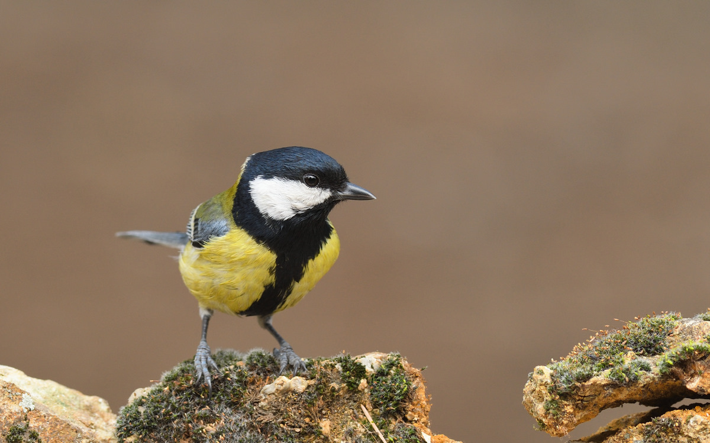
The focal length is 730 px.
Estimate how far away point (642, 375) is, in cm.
16.0
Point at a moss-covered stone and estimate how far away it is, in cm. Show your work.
Position in the image: (614, 353)
Edge pixels: (551, 386), (681, 316)
Size in pixels = sqrt((681 - 551)^2 + (386 - 316)^2) = 148 px
True size: about 3.4 cm
Depth = focal length * true size / size in pixels = 730 * 3.4 / 148 = 16.8 cm
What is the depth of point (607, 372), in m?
0.16
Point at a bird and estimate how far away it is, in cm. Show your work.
Position in the image: (260, 242)
Edge pixels: (196, 380), (324, 155)
Size in pixels = sqrt((324 - 196)^2 + (380 - 155)^2) = 259 px
True size: about 7.5 cm
Depth = focal length * true size / size in pixels = 730 * 7.5 / 259 = 21.1 cm
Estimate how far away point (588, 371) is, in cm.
16.4
